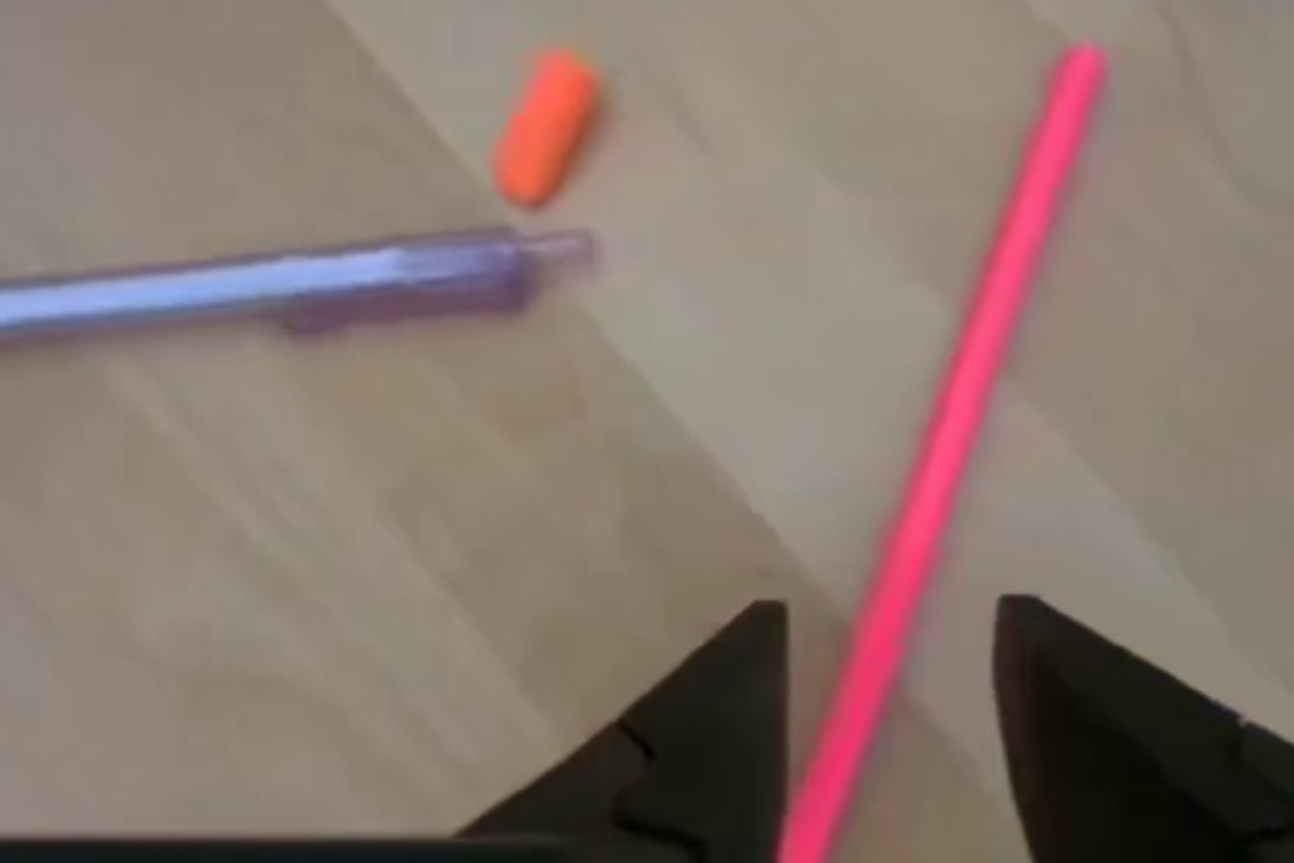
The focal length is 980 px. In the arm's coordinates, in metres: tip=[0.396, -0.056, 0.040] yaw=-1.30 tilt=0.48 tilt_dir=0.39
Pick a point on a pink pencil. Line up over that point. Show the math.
Pink pencil: pixel (906, 565)
Going straight down, the gripper lands at: (881, 621)
Error right in the picture: about 0.005 m
Error up in the picture: about 0.009 m
Picture right, in the arm's axes = (cos(yaw), sin(yaw)) = (cos(-1.30), sin(-1.30)) = (0.267, -0.964)
Picture up, in the arm's axes = (-sin(yaw), cos(yaw)) = (0.964, 0.267)
Move = error right * picture right + error up * picture up = 0.005 * (0.267, -0.964) + 0.009 * (0.964, 0.267) = (0.010, -0.002) m
New position = tip + move = (0.396, -0.056) + (0.010, -0.002) = (0.406, -0.058) m
Distance to move = sqrt(0.010^2 + (-0.002)^2) = 0.010 m
Lined up before the move (within 0.02 m)? 0.010 < 0.02, so yes
